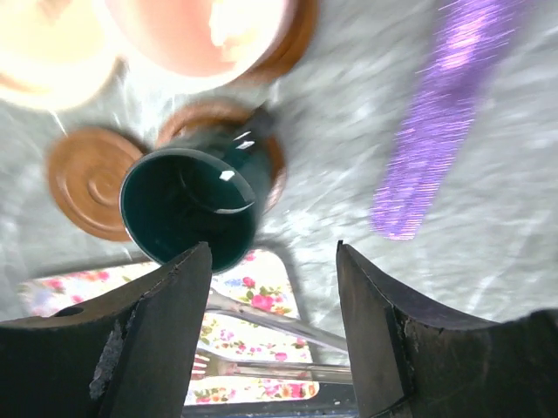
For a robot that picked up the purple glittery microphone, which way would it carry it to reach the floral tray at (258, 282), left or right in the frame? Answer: left
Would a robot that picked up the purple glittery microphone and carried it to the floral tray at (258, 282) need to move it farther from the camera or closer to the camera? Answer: farther
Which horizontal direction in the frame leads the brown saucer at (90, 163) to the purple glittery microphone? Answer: right
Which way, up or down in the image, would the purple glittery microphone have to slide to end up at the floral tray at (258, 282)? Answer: down
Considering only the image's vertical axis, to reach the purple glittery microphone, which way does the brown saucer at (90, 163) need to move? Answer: up
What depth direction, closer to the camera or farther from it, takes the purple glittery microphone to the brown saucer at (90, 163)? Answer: farther
